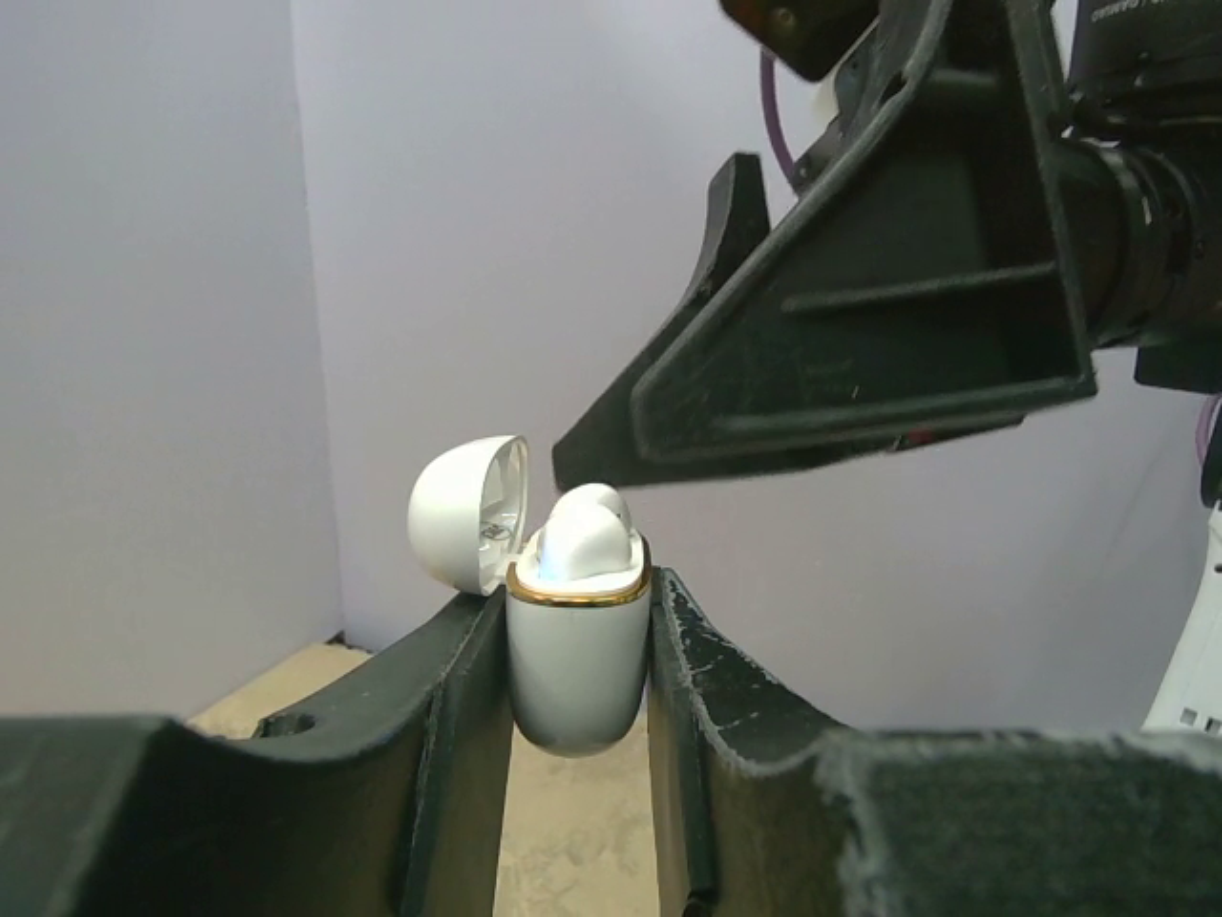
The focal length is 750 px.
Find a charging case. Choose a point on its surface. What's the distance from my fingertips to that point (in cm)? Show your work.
Where the fingertips would meet: pixel (582, 587), depth ≈ 14.8 cm
Charging case: pixel (579, 577), depth ≈ 10.9 cm
Forward = object depth - fingertip depth = 10.9 - 14.8 = -3.9 cm
Right of the fingertips ≈ 0.2 cm
Down from the fingertips ≈ -0.8 cm
Distance = √(forward² + right² + down²) = √((-3.9)² + 0.2² + (-0.8)²) = 4.0 cm
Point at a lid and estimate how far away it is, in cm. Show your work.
Pixel: (468, 497)
Opposite edges: (462, 590), (470, 441)
Size in pixels = √((470 - 462)² + (590 - 441)²) = 149 px
Physical size ≈ 2.3 cm
Distance from the camera = focal length · physical size / size in pixels = 750 · 2.3 / 149 = 11.6 cm
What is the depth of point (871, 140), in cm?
13.8
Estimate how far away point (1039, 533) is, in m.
0.635
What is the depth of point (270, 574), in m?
0.814
